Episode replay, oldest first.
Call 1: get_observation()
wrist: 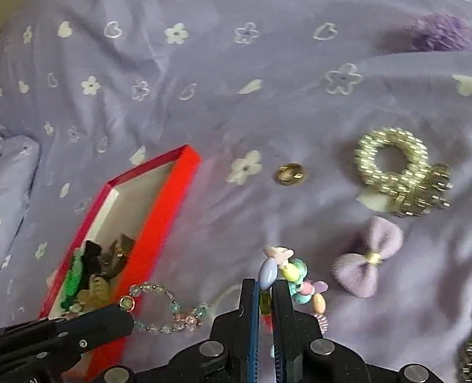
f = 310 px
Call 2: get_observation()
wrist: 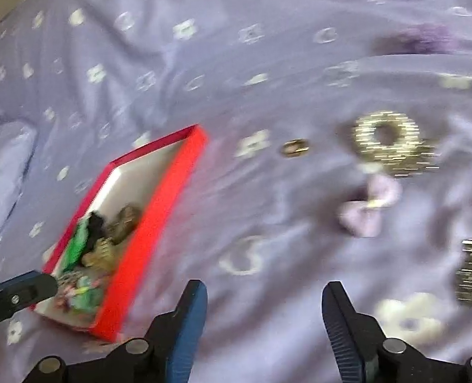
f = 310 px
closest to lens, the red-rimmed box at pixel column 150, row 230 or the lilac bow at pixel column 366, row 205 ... the lilac bow
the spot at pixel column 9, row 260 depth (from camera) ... 50.7 cm
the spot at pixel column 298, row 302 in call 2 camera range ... 18.0 cm
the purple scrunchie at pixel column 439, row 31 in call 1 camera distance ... 24.2 cm
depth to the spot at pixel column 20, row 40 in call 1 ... 57.1 cm
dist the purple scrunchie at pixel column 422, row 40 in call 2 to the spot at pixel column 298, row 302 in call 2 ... 34.4 cm
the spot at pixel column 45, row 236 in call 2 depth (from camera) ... 48.4 cm
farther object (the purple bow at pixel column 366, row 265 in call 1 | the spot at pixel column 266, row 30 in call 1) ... the spot at pixel column 266, row 30 in call 1
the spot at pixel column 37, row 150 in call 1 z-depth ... 78.2 cm
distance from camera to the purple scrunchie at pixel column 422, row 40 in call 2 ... 29.8 cm
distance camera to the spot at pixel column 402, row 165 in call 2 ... 22.5 cm
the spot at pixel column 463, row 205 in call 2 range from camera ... 16.9 cm
